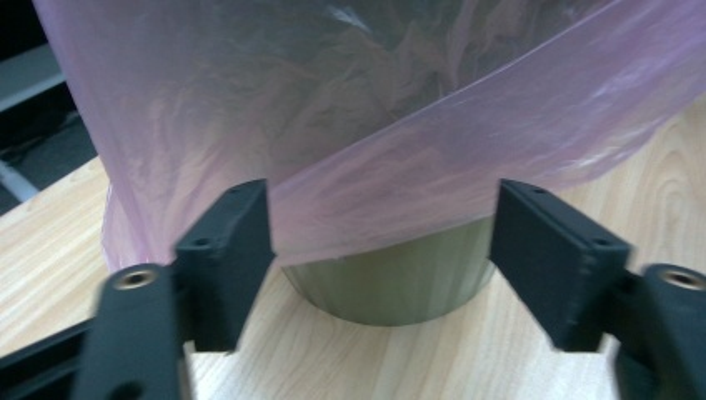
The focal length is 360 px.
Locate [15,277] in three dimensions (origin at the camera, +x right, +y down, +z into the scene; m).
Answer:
(-0.254, 0.058, 0.270)

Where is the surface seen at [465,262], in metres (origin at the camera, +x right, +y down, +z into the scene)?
(0.057, 0.032, 0.185)

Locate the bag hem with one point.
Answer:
(432, 167)

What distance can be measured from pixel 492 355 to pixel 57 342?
19.2cm

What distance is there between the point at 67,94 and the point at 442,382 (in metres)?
2.218

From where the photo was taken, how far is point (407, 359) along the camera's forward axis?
0.197 metres

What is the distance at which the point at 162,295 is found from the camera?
64 mm

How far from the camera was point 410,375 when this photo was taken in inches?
7.53

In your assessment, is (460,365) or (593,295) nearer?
(593,295)

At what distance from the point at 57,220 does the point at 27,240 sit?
0.081ft

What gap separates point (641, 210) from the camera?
252 millimetres

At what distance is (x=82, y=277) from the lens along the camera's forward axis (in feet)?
0.862

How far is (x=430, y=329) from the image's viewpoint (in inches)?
8.18

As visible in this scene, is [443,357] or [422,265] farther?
[443,357]

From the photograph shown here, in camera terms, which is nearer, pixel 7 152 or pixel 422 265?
pixel 422 265

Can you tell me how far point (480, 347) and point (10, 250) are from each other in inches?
14.20

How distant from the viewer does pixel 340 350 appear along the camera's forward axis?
204mm

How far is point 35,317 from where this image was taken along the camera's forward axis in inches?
9.55
